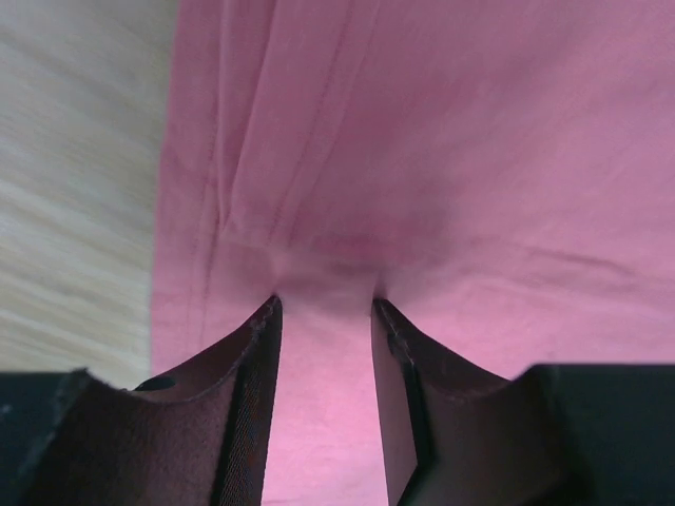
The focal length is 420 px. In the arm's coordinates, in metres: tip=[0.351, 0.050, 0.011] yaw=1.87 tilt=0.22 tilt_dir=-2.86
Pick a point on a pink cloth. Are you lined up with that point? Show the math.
Pink cloth: at (462, 158)
Where the gripper would land: (329, 305)
Gap right in the picture ≈ 0.036 m
Gap up in the picture ≈ 0.059 m
Picture right, in the arm's axes = (cos(yaw), sin(yaw)) = (cos(1.87), sin(1.87)) = (-0.295, 0.956)
Picture up, in the arm's axes = (-sin(yaw), cos(yaw)) = (-0.956, -0.295)
Move = gap right × picture right + gap up × picture up = 0.036 × (-0.295, 0.956) + 0.059 × (-0.956, -0.295) = (-0.067, 0.017) m
New position = tip + move = (0.351, 0.050) + (-0.067, 0.017) = (0.284, 0.067) m
Length of the move = √((-0.067)² + 0.017²) = 0.069 m
Lined up (within 0.02 m)? 0.069 ≥ 0.02, so no
